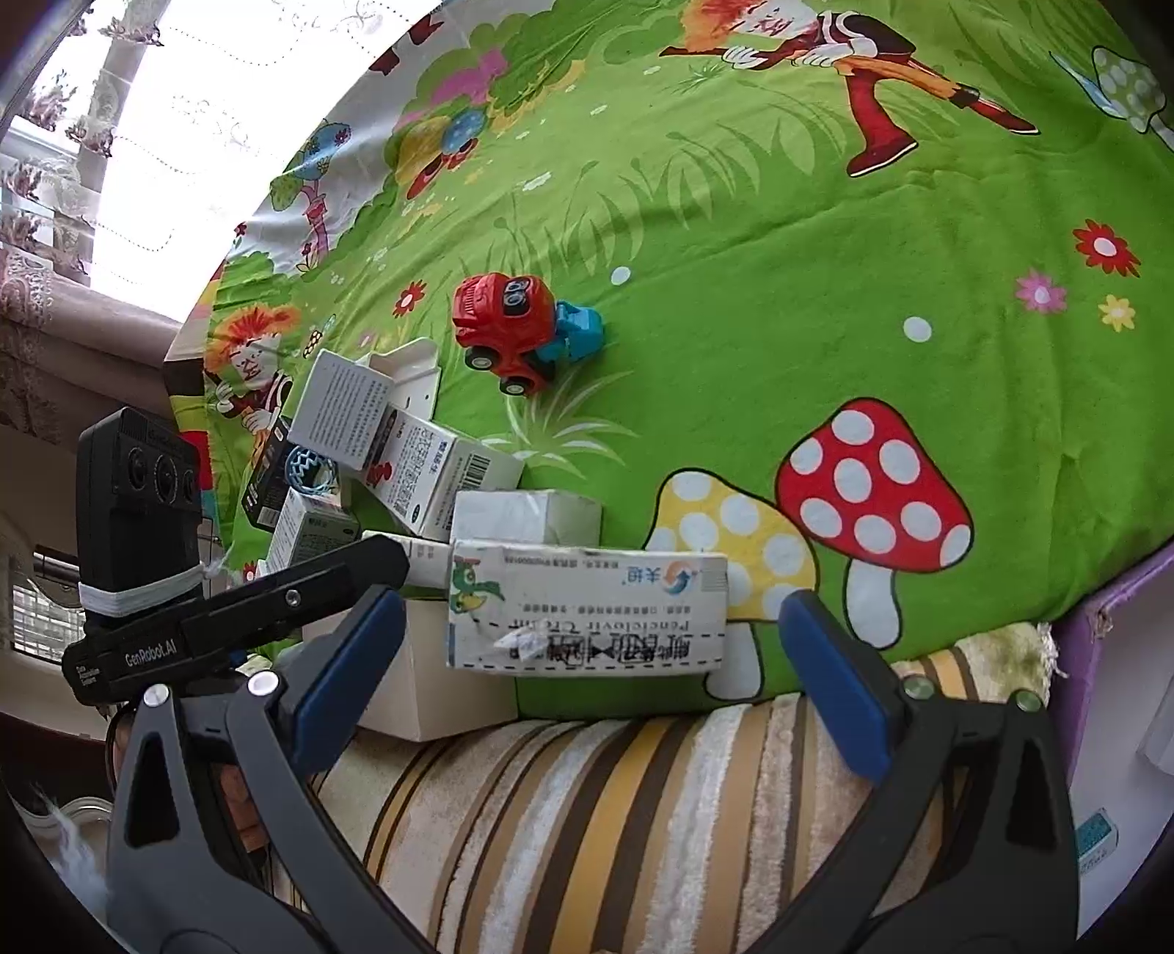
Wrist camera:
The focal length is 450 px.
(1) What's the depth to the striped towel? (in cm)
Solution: Estimated at 7.8 cm.
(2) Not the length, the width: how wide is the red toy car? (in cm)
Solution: roughly 3.7 cm
